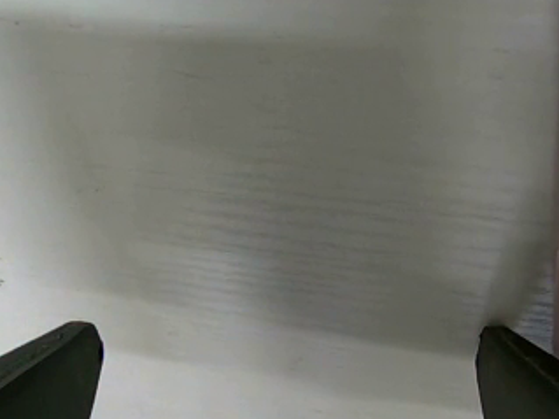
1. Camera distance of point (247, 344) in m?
0.171 m
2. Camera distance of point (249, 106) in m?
0.113 m
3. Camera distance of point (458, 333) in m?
0.146 m
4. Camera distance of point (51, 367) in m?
0.125 m
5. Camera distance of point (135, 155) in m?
0.129 m
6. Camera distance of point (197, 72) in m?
0.111 m
